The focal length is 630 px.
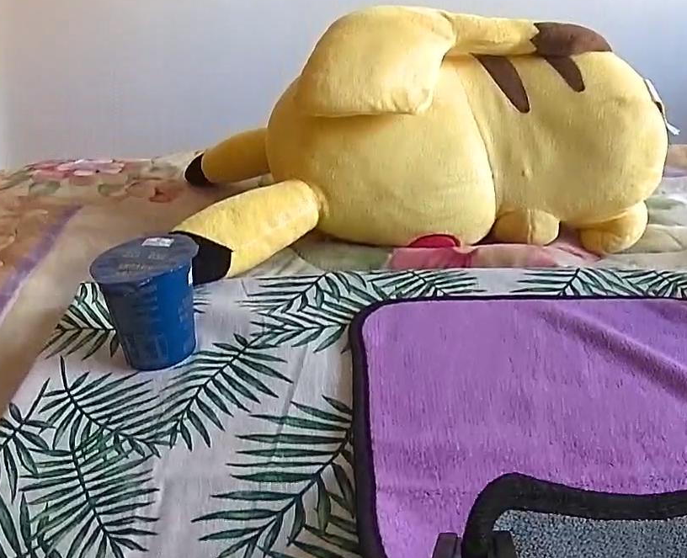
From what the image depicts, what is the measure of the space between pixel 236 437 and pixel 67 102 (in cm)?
154.3

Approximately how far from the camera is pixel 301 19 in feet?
4.800

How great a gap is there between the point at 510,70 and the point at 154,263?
0.372m

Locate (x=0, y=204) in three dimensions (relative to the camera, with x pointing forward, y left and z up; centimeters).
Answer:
(66.0, 40.8, 10.5)

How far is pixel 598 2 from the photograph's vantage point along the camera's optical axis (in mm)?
1390

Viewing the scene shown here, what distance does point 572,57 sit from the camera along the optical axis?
549 mm

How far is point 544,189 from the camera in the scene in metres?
0.553

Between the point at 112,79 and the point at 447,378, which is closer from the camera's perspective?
the point at 447,378

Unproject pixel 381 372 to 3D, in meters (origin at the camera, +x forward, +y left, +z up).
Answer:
(0.353, -0.022, -0.053)

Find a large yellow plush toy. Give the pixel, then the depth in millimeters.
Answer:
(474, 131), 542 millimeters

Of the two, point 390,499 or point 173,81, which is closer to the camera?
point 390,499

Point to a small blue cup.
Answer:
(147,304)

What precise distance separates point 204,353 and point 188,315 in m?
0.029

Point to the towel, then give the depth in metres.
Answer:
(558, 392), 0.327 metres

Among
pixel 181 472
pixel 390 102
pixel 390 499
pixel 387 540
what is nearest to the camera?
pixel 387 540

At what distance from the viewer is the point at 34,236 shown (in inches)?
23.23

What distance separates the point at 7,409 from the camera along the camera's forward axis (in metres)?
0.337

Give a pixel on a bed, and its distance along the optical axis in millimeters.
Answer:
(11, 358), 414 millimeters

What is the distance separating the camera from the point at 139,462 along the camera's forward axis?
0.985ft

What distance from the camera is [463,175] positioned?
1.763 feet

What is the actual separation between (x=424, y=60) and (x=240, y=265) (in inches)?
9.05
